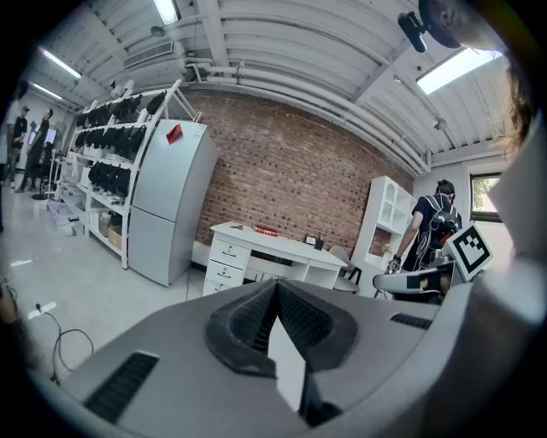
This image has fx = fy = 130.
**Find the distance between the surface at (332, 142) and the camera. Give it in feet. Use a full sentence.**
The z-distance from the camera to the surface at (332, 142) is 5.1 feet.

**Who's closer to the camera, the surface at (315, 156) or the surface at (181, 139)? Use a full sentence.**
In the comparison between the surface at (315, 156) and the surface at (181, 139), the closer to the camera is the surface at (181, 139).

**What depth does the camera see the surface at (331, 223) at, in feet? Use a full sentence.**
The surface at (331, 223) has a depth from the camera of 5.3 feet.

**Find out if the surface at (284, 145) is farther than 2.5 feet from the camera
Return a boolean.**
True

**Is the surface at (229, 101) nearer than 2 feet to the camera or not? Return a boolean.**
False

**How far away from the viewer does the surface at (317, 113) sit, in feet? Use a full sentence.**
The estimated depth of the surface at (317, 113) from the camera is 4.9 feet.

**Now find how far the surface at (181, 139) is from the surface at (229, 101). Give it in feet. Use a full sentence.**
The estimated distance from the surface at (181, 139) to the surface at (229, 101) is 3.8 feet.

